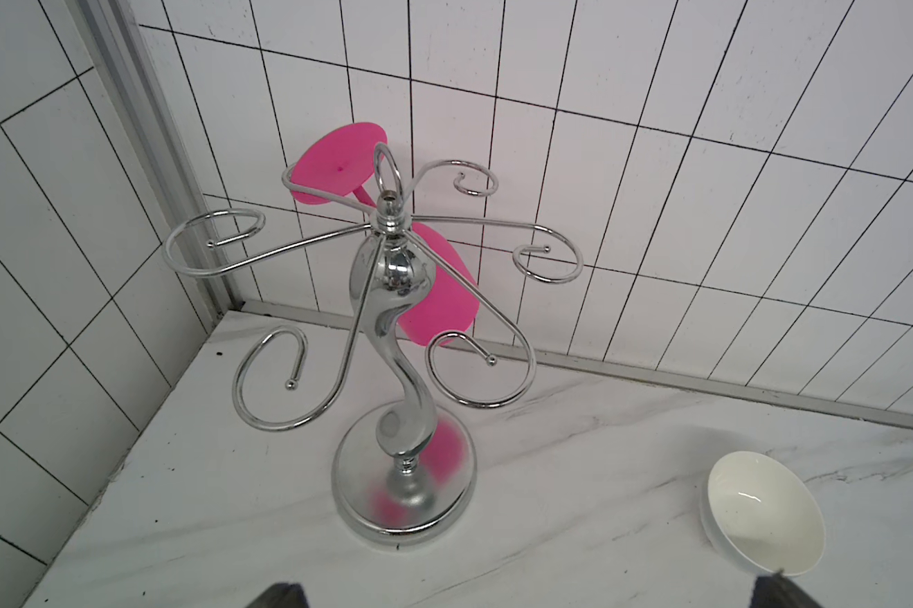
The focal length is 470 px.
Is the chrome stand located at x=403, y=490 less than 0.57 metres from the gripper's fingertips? yep
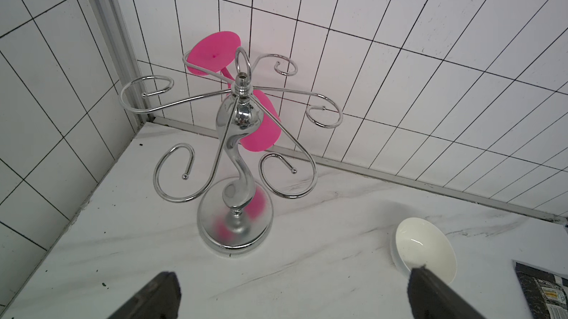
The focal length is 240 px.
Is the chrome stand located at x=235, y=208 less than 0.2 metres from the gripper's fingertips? nope
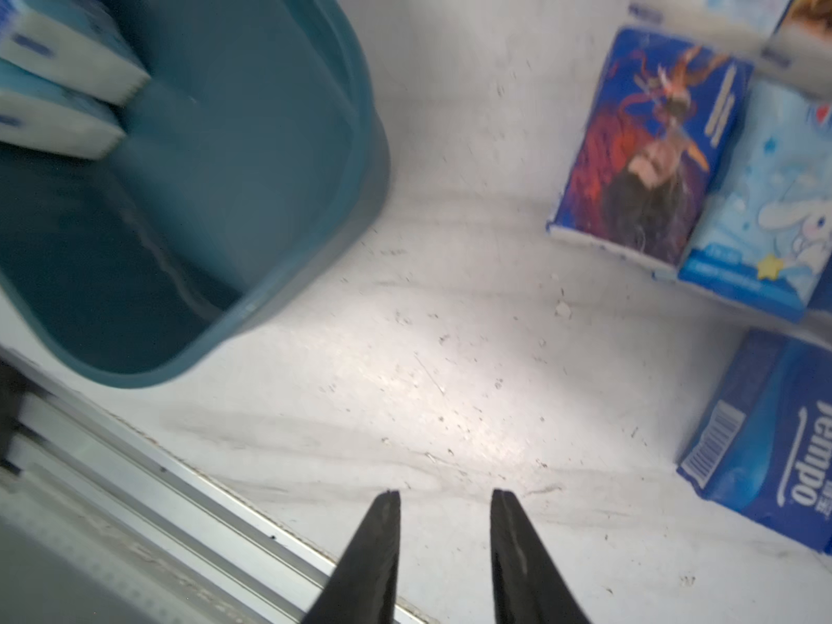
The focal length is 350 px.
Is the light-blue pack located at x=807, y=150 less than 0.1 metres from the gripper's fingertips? nope
